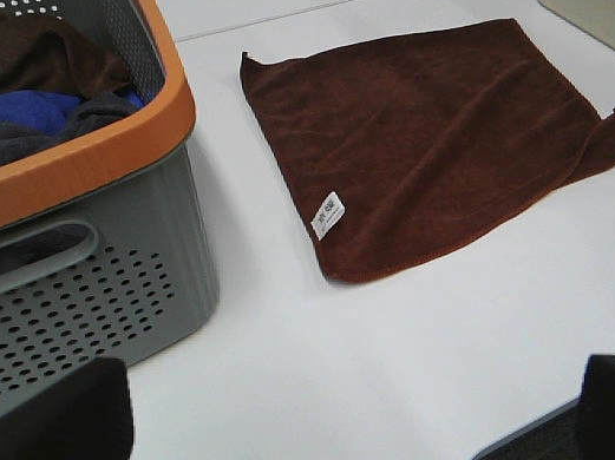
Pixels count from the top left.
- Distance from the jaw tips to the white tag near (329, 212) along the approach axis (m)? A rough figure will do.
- 0.35 m
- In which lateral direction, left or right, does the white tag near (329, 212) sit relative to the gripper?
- left
